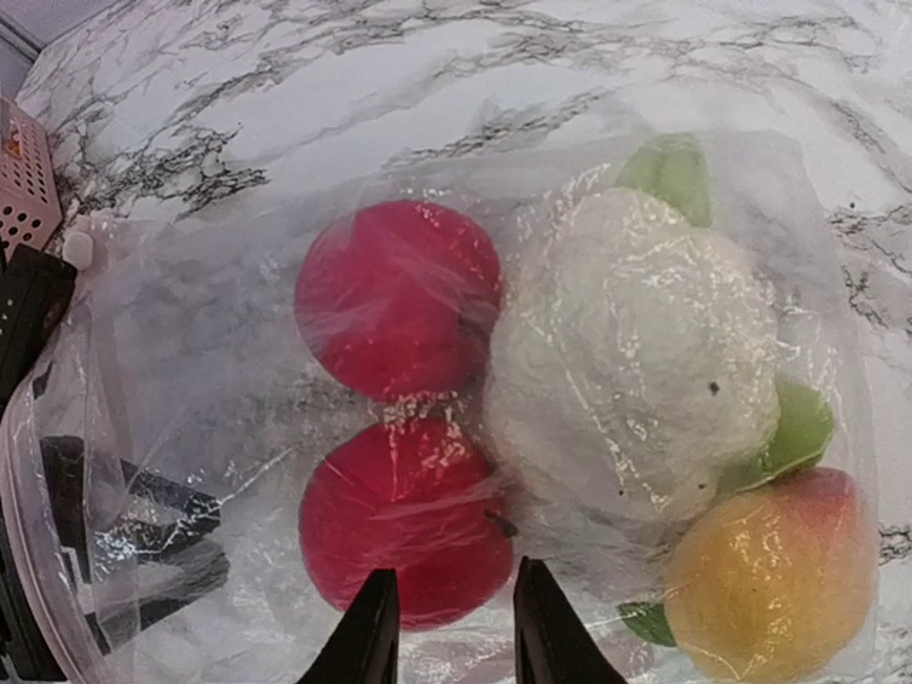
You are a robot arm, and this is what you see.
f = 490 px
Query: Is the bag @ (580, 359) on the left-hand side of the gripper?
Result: no
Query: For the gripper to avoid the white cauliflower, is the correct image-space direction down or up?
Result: down
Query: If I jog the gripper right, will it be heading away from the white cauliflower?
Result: no
